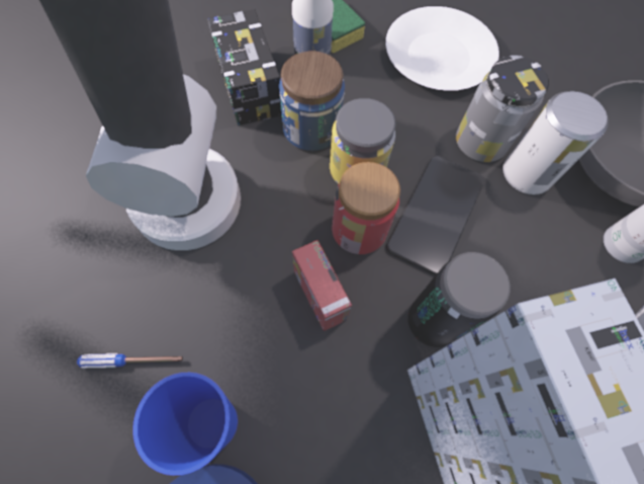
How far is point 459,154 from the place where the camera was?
1.917ft

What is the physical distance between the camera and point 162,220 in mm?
496

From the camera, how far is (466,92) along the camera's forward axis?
2.060 feet

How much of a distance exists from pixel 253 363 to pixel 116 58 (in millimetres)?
319

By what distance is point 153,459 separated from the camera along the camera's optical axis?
1.098 feet

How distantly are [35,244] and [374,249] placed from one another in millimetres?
407

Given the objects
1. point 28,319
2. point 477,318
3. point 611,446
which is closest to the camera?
point 611,446

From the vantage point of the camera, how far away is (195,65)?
25.06 inches

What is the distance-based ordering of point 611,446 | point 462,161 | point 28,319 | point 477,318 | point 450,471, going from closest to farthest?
point 611,446 < point 477,318 < point 450,471 < point 28,319 < point 462,161

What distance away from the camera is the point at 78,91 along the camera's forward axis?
0.61 meters

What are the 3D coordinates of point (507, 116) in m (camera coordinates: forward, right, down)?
(0.493, 0.212, -0.143)

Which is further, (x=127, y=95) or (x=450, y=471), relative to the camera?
(x=450, y=471)

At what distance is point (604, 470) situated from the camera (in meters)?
0.19

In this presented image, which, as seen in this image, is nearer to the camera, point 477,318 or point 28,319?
point 477,318

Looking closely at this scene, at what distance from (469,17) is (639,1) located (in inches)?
12.18

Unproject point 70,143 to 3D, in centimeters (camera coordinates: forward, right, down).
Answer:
(57.7, -33.7, -13.2)

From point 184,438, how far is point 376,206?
295 mm

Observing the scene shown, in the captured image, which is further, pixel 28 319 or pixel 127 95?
pixel 28 319

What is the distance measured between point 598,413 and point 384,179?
0.29 metres

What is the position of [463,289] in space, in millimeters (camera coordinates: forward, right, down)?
(357, 118, 39)

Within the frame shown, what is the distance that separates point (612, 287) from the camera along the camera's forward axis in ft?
0.74

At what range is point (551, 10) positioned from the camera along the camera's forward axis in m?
0.70

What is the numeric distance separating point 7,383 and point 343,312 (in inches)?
14.28
